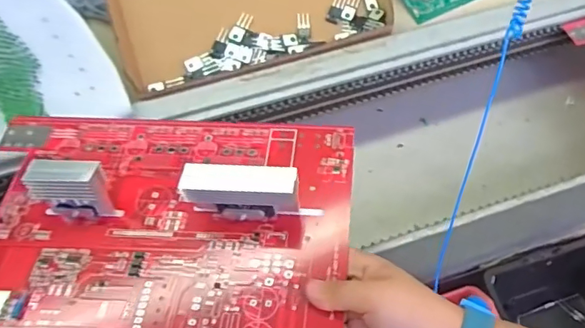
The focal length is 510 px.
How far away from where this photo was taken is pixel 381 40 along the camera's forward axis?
2.037ft

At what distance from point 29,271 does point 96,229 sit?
0.049m

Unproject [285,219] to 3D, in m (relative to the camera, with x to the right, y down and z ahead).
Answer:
(-0.004, 0.041, 0.385)

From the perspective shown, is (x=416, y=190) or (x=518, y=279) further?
(x=416, y=190)

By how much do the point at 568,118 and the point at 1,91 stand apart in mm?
717

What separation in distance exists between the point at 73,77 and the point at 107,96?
0.143ft

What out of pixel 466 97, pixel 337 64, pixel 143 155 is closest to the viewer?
pixel 143 155

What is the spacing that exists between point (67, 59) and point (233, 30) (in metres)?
0.185

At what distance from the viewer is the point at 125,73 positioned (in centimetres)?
63.1

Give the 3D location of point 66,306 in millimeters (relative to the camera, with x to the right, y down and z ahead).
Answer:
(-148, 96, 371)

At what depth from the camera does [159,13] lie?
0.693 m

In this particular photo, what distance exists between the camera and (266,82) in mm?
610

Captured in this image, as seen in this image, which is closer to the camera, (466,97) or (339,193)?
(339,193)

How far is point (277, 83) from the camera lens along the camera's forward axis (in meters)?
0.609

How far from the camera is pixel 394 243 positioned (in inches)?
18.85

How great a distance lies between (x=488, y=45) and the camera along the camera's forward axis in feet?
2.017

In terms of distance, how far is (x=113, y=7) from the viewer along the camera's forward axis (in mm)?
656

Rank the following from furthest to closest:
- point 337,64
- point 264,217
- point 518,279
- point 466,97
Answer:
point 466,97 > point 337,64 > point 518,279 > point 264,217

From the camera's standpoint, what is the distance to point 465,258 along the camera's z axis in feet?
1.495

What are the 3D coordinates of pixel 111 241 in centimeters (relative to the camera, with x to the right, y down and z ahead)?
(-12.7, 5.6, 39.5)

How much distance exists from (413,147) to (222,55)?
0.272 m

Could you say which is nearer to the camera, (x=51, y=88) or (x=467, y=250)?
(x=467, y=250)

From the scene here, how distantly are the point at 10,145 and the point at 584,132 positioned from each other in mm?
650
